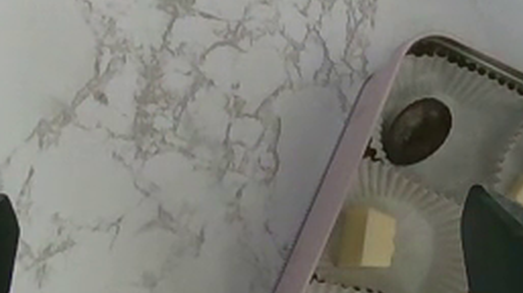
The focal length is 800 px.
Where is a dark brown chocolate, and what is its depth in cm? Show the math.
Position in the image: (420, 127)
Endpoints: (397, 113), (434, 150)
Size in pixels = √((434 - 397)² + (150 - 113)²) = 52 px
True size ≈ 2.5 cm
Depth = focal length · true size / size in pixels = 800 · 2.5 / 52 = 38.5 cm
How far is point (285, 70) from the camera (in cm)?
39.6
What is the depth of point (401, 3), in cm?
41.5
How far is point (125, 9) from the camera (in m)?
0.39
